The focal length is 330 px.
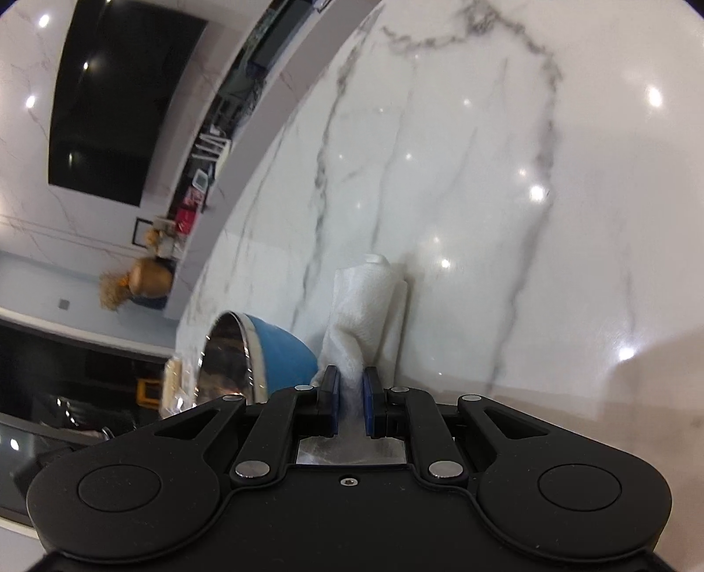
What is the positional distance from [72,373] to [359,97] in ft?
11.641

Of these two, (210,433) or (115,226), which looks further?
(115,226)

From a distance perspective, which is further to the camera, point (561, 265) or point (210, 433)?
point (561, 265)

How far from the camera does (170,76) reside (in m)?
1.081

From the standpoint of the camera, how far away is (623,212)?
0.087 metres

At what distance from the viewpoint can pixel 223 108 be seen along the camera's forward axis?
138.6 cm

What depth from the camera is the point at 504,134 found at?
0.137 m

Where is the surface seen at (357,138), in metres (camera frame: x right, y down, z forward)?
(0.006, -0.131, 0.251)

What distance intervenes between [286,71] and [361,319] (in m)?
1.332

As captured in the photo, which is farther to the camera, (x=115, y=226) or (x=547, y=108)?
(x=115, y=226)

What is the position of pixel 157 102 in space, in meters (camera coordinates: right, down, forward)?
(-0.924, -0.931, 1.177)

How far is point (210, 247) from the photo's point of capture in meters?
1.854

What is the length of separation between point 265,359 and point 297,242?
17.7cm

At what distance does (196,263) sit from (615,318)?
2173 millimetres

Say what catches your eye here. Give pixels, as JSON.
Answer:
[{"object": "bowl", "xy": [282, 348]}]

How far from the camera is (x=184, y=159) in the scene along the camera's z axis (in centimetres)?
157.5

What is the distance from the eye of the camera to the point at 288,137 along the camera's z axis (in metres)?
0.402

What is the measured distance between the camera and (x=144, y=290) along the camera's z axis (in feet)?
6.961
